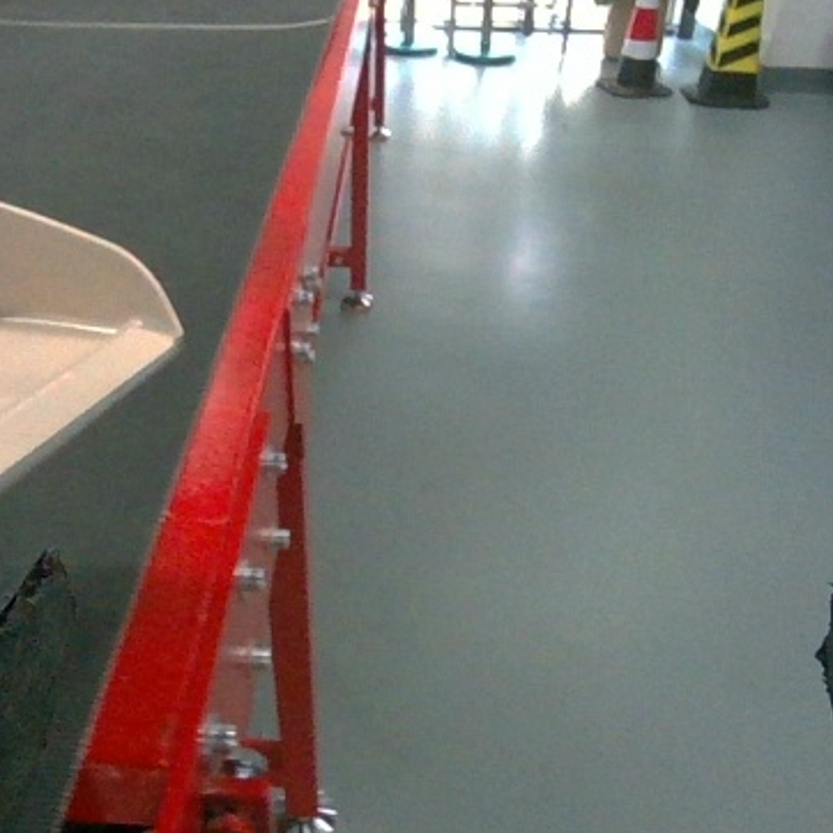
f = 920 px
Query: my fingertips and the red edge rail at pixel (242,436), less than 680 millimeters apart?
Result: yes
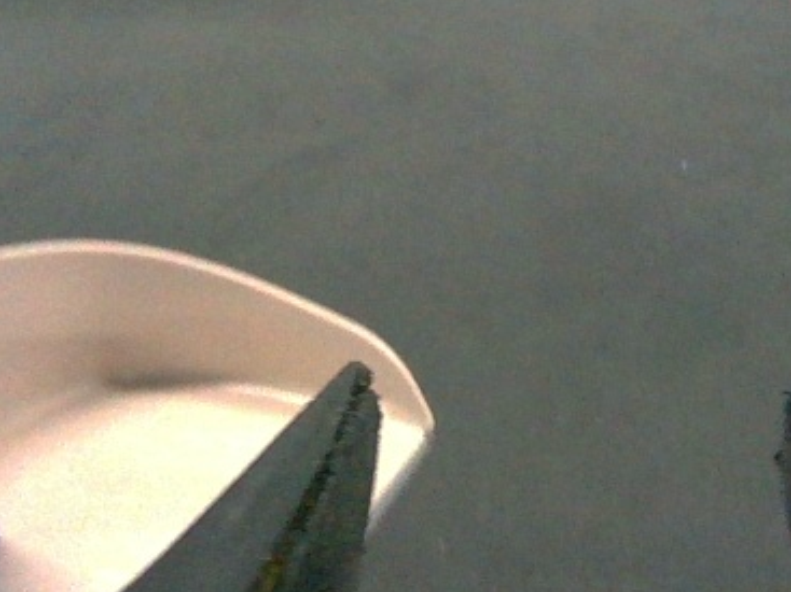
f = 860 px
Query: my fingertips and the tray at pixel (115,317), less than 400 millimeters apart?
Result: yes
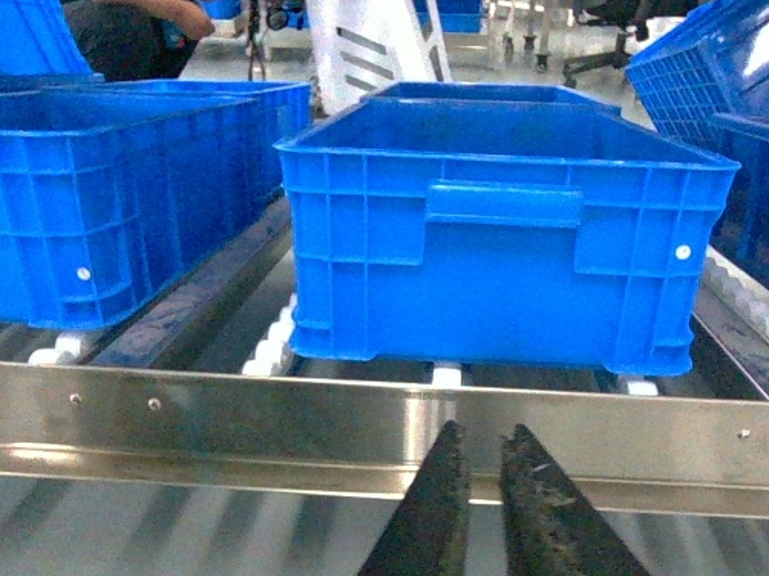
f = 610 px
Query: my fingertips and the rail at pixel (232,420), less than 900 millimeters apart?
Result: yes
